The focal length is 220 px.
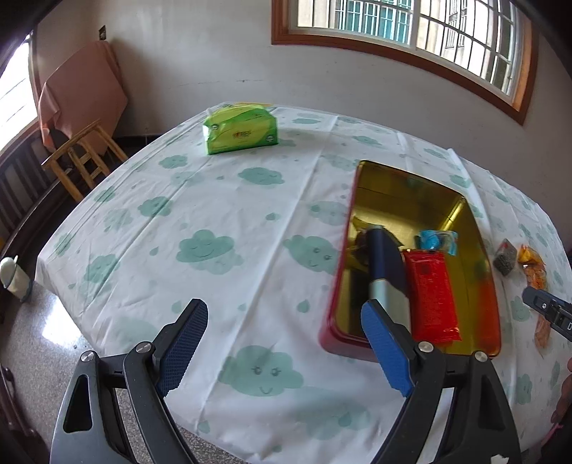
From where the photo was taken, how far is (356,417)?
13.0 cm

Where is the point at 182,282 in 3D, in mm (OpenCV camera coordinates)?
(-105, 41, 206)

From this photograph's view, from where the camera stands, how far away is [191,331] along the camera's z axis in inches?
3.48

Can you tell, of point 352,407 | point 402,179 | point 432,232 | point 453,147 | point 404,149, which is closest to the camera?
point 352,407

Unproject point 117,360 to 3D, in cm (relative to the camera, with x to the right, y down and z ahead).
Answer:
(-6.5, 4.6, 5.8)

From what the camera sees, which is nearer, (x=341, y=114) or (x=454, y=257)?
(x=454, y=257)

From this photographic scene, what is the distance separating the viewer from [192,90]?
1.200 metres

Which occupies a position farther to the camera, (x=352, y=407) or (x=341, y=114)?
(x=341, y=114)

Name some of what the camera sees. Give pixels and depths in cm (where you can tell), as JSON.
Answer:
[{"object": "green tissue pack", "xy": [239, 131], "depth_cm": 34.8}, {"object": "white container", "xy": [12, 278]}, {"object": "red snack packet", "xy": [430, 292], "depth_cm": 18.4}, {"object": "gold tin", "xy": [405, 185], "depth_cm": 27.2}, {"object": "small blue packet", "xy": [435, 241], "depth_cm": 21.8}, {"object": "wooden stool", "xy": [82, 153]}]

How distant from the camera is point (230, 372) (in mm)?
155

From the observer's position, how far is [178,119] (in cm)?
141.3

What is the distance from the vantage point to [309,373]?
0.156 metres

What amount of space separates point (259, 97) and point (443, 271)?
53.36 inches

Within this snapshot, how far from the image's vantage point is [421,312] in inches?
6.78

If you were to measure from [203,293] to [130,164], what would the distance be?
37.8 centimetres

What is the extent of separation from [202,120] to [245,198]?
0.385 metres

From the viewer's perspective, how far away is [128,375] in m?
0.050

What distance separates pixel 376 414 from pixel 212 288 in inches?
7.52
